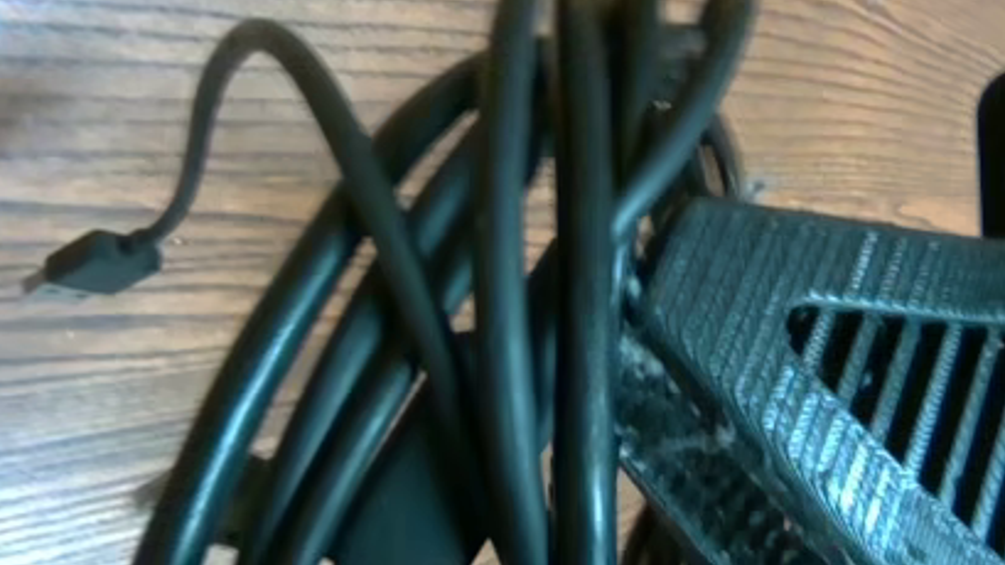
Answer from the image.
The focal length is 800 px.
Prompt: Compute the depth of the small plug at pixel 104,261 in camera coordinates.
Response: 21.6 cm

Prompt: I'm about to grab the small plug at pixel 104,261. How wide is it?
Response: 1.6 cm

